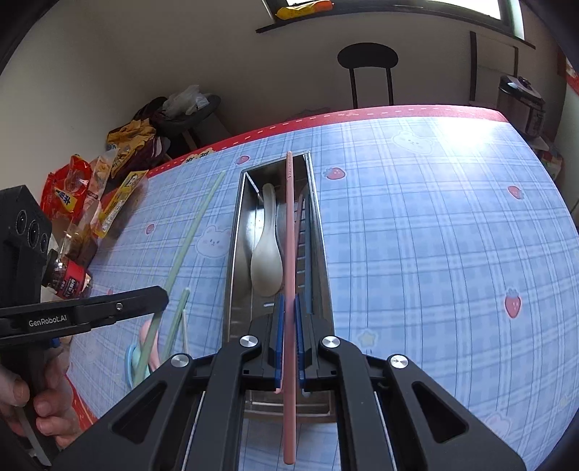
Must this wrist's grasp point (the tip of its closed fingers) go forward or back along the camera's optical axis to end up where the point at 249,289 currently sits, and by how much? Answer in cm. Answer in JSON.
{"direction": "forward", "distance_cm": 10.0}

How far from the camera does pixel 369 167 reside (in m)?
0.275

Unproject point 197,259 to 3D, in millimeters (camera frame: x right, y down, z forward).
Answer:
(-126, 26, 292)

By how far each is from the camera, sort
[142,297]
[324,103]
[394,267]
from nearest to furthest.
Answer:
[142,297], [394,267], [324,103]

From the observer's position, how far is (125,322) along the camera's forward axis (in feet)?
0.921

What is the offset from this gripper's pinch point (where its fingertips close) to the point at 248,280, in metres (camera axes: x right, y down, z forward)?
(-0.043, 0.006, 0.104)

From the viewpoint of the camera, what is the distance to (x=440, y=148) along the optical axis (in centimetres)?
25.1

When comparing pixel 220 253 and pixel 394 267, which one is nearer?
pixel 394 267

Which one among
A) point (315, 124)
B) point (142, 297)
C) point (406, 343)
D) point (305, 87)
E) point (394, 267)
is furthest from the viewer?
point (305, 87)

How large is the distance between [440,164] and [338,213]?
0.168 meters

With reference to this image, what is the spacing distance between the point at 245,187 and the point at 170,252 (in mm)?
165

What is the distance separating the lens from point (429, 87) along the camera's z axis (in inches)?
30.40

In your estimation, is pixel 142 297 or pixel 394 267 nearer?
pixel 142 297

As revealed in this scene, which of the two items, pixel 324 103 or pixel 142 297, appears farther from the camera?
pixel 324 103

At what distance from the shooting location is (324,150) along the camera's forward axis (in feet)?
1.060

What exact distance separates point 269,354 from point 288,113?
1212 mm

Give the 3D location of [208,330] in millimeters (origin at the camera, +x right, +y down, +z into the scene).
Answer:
(-91, 102, 230)

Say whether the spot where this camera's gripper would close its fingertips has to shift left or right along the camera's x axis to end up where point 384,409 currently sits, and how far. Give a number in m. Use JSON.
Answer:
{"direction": "right", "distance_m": 0.034}

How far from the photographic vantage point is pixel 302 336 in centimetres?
8.5

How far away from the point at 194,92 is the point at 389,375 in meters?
1.129

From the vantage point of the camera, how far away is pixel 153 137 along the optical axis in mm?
793

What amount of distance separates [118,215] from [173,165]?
0.618ft

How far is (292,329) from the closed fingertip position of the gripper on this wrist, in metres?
0.025

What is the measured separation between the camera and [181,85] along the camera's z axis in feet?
2.937

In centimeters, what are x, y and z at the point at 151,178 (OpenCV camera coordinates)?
(-37.6, -17.3, 51.3)

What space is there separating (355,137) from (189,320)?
356 millimetres

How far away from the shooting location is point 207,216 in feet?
1.088
